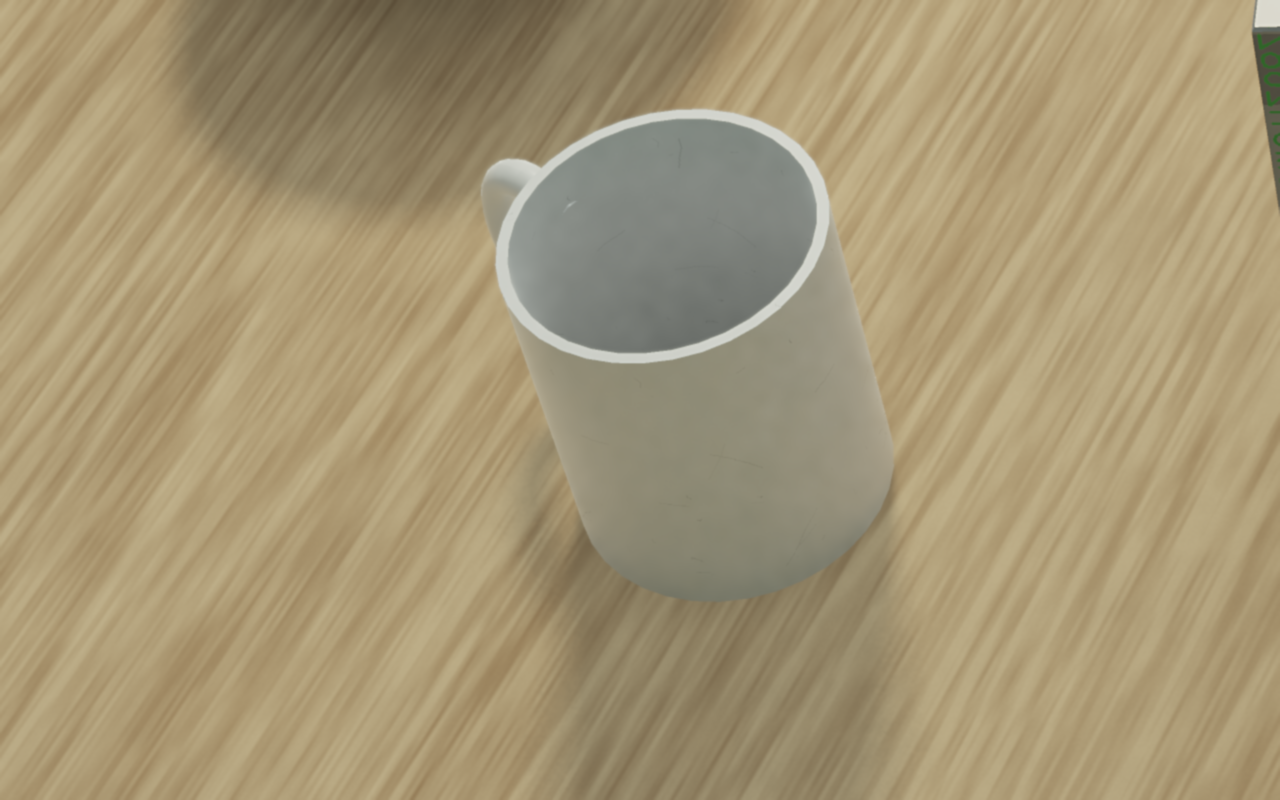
> What depth would a depth sensor at the camera report for the mug at column 723, row 416?
a: 1.089 meters b: 2.298 meters
a
> depth of pixel column 710, row 505
a: 0.513 meters b: 2.413 meters c: 5.234 meters d: 1.113 meters
d
> What distance is there between pixel column 1176, row 599 and the mug at column 723, row 416?
a: 0.306 meters b: 0.079 meters c: 0.125 meters d: 0.195 meters
c
> How much is the distance from pixel column 1090, row 619 to pixel column 90, row 344?
a: 0.072 meters b: 0.190 meters c: 0.117 meters d: 0.308 meters
d
> whether pixel column 155, row 18 is farther from the viewer than pixel column 1090, row 619
a: No b: Yes
b
> Along the viewing direction, how far away is pixel column 730, row 241?
a: 0.570 meters b: 1.157 meters
b
